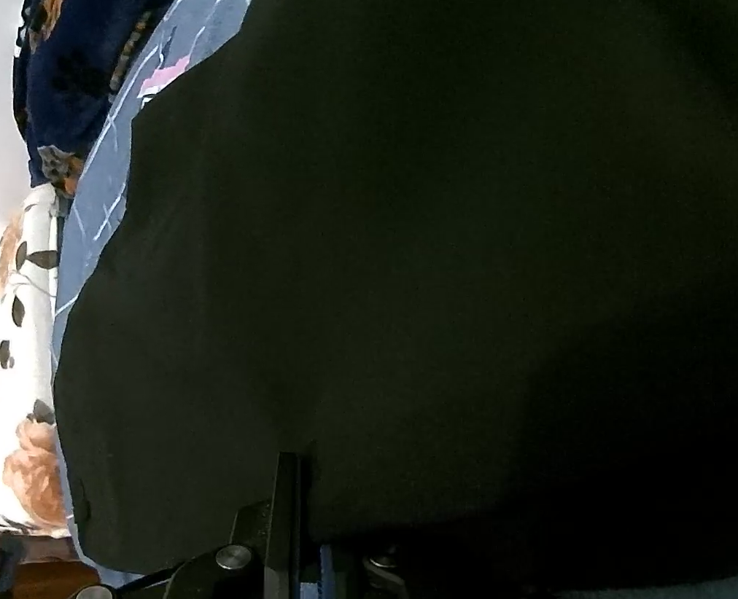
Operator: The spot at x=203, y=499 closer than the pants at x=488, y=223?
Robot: no
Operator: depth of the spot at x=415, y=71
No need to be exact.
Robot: 4 in
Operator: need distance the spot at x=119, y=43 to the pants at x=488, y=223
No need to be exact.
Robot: 17 in
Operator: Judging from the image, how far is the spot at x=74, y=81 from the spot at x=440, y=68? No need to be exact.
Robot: 17 in
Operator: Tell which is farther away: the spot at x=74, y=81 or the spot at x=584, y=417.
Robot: the spot at x=74, y=81
